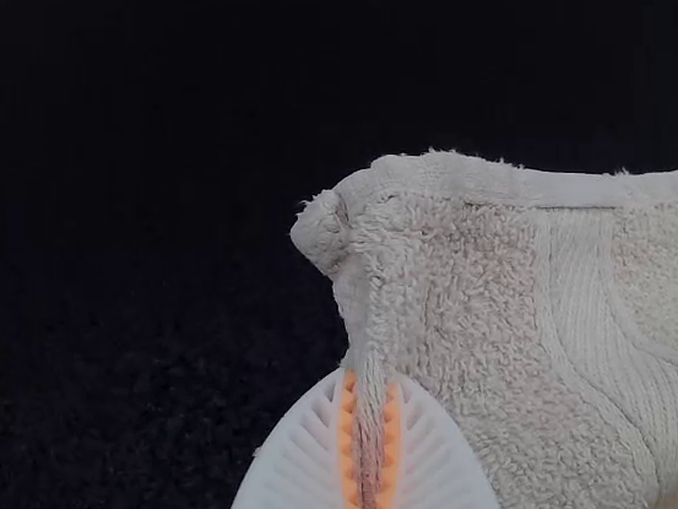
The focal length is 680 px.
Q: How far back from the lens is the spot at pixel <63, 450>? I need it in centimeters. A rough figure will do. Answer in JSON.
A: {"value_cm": 19}
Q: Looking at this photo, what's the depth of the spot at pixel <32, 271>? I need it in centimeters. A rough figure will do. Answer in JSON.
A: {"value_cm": 23}
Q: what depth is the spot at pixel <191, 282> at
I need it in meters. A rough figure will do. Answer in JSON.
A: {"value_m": 0.23}
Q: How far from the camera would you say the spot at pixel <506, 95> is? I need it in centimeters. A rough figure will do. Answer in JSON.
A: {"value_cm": 30}
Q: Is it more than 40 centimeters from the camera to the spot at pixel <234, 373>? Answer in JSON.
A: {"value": false}
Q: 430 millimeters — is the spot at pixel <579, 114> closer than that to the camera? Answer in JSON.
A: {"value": true}
